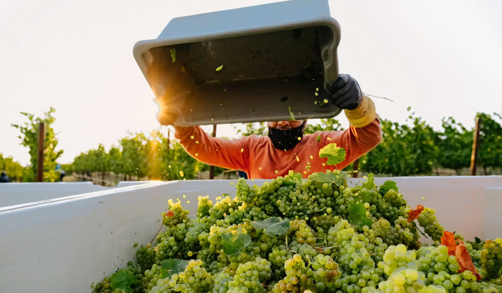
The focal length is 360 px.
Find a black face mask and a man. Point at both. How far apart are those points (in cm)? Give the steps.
Black face mask: at (285, 137), depth ≈ 165.2 cm
Man: at (289, 139), depth ≈ 165.4 cm
Offset across the image ≈ 2.2 cm
Depth offset = 165.4 − 165.2 = 0.2 cm
Distance = √(offset across the image² + depth offset²) = √(2.2² + 0.2²) = 2.2 cm
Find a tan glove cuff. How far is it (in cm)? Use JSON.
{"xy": [362, 113], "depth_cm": 123.5}
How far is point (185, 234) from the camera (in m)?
0.854
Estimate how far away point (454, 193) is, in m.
1.100
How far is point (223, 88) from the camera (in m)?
1.139
